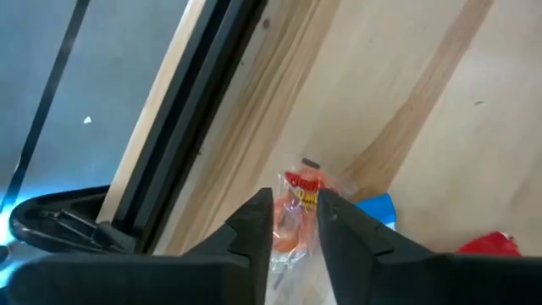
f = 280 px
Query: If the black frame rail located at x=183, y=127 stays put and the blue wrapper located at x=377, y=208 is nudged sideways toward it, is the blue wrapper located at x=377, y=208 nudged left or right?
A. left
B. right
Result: A
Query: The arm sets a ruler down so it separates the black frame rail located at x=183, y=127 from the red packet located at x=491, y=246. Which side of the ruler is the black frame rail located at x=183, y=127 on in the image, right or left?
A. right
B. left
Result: B
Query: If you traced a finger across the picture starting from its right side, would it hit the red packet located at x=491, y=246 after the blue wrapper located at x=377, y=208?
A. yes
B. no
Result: B
